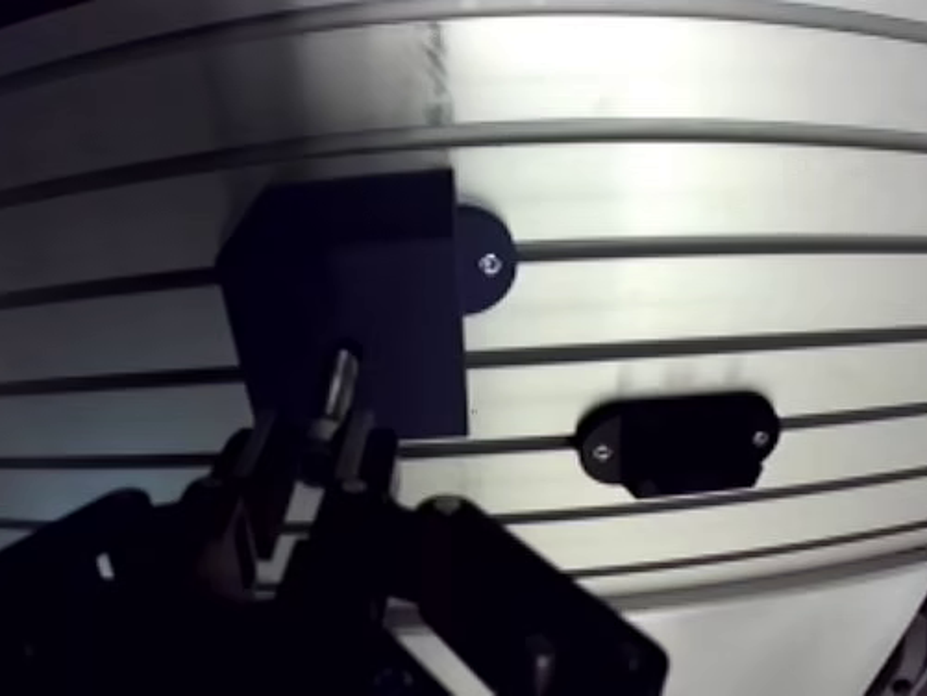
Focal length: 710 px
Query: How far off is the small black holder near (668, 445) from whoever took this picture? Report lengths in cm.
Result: 31.5 cm
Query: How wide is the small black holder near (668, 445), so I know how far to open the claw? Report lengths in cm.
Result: 4.5 cm
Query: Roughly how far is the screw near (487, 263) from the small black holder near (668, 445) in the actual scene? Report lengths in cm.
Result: 12.2 cm
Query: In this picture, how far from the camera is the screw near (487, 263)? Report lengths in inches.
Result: 10.8 in
